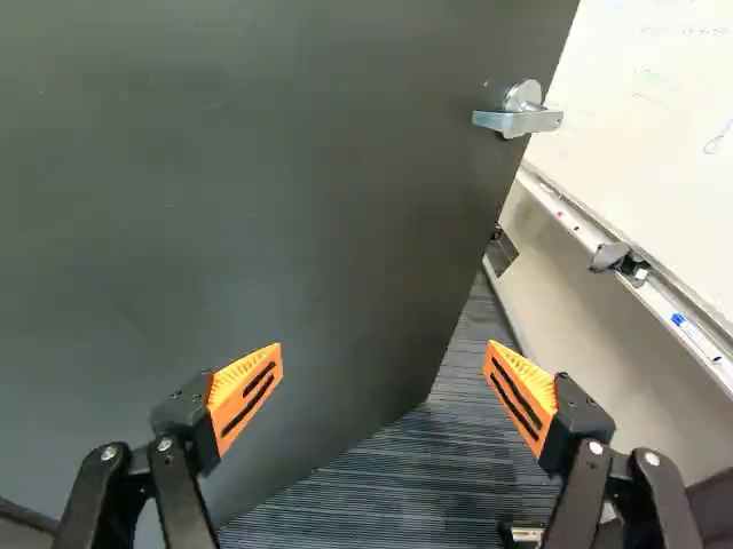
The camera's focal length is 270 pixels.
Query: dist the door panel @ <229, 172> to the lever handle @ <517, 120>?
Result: 38 cm
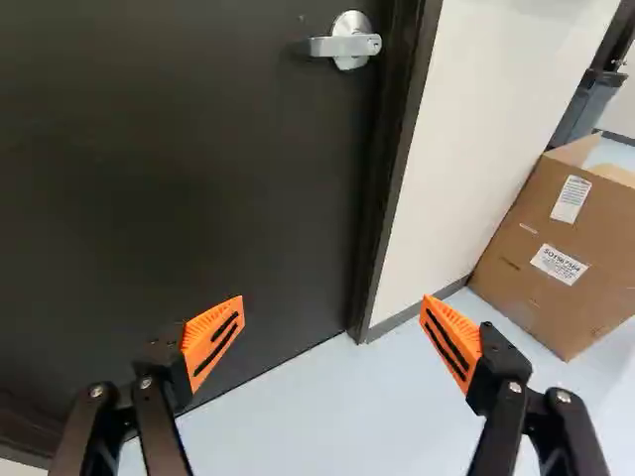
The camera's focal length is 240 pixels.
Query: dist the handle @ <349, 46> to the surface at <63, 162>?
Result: 44 cm
